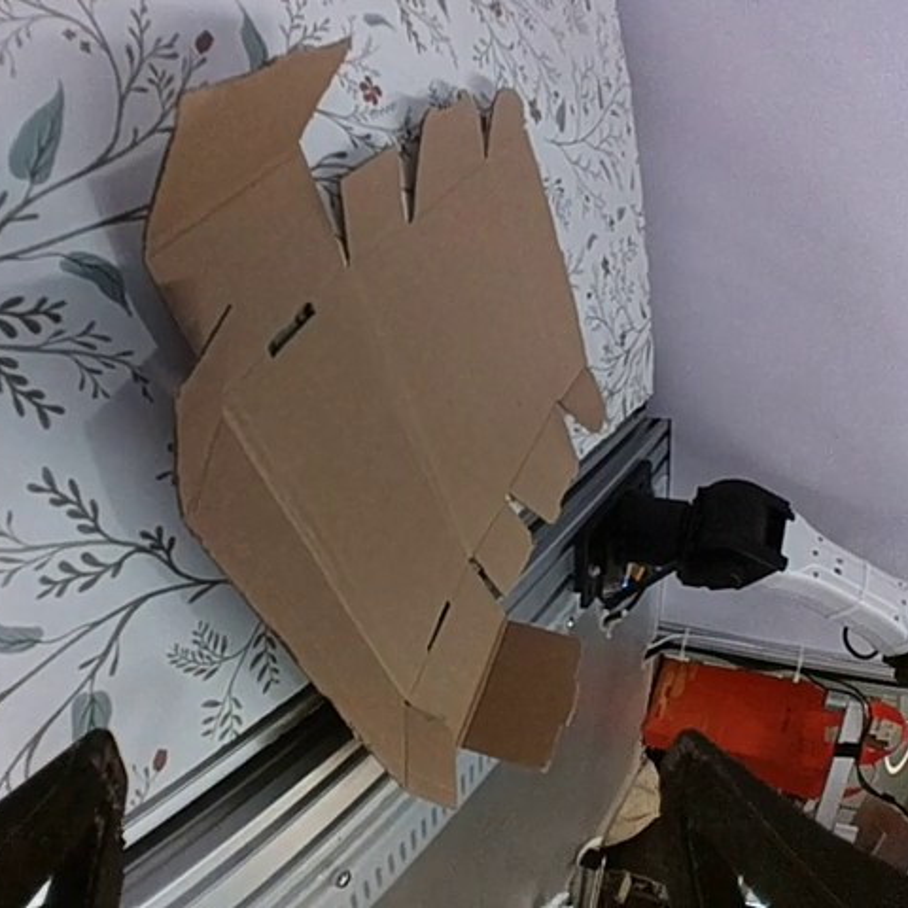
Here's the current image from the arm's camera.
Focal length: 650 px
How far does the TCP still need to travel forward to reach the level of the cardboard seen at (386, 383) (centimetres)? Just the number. 19.9
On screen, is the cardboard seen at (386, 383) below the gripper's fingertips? no
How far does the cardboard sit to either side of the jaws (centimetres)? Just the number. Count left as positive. 0.3
